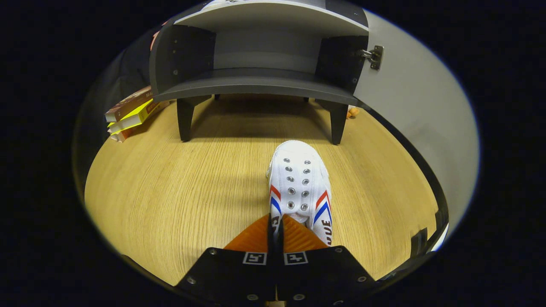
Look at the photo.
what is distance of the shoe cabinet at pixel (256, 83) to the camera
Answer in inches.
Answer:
6.5 in.
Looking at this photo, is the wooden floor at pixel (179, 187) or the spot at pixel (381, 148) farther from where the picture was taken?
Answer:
The spot at pixel (381, 148).
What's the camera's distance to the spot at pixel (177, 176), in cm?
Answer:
18.5 cm.
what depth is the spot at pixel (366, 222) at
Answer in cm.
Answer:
16.1 cm.
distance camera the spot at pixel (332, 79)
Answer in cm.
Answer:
26.8 cm.
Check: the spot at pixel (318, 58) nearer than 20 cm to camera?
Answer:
No.
